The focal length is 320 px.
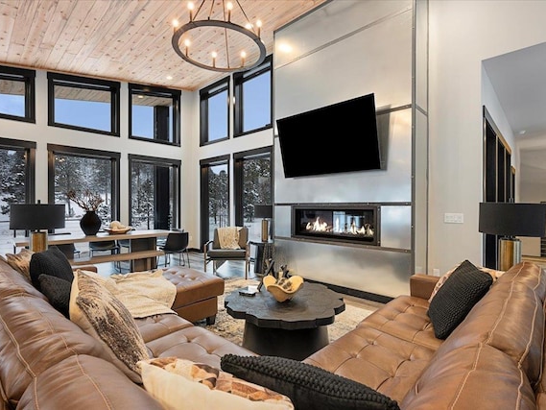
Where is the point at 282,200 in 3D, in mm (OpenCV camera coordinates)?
(165, -79, 5377)

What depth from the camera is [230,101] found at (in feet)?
24.1

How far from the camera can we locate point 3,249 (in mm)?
6139

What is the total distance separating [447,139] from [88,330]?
4.10 meters

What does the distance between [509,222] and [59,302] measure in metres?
3.11

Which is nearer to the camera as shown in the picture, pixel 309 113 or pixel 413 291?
pixel 413 291

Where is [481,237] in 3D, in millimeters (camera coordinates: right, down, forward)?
(2415, 379, 3653)

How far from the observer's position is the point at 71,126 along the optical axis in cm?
678

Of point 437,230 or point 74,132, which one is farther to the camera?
point 74,132

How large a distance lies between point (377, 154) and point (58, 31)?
200 inches

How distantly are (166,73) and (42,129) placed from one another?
2.62m

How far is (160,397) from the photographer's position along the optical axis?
0.84m

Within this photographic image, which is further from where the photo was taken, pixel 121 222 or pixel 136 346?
pixel 121 222

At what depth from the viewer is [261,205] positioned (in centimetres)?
564

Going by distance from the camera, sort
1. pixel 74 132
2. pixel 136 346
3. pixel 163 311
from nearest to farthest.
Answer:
pixel 136 346
pixel 163 311
pixel 74 132

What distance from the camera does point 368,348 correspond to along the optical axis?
179 cm

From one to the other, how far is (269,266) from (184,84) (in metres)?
6.40

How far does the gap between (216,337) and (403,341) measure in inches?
44.4

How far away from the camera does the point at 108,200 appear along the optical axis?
7288mm

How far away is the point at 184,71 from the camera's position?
6932mm

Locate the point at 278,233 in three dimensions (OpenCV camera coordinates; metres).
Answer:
(0.10, 0.48, 5.41)

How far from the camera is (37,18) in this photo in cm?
468

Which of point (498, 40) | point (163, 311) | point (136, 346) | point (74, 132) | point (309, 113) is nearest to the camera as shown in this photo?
point (136, 346)
